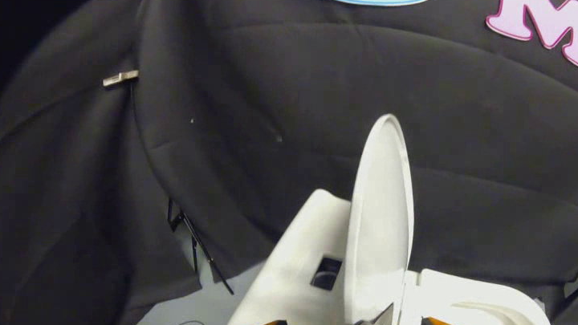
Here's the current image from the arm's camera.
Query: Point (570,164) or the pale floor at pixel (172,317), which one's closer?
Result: Point (570,164) is in front.
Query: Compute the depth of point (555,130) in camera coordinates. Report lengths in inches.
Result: I'd estimate 14.2 inches.
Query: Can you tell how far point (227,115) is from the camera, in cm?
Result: I'd say 79.7 centimeters.
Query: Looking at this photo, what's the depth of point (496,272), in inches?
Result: The depth is 25.0 inches.
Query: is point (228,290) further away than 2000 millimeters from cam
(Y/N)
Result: N.
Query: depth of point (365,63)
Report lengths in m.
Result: Looks like 0.536 meters.
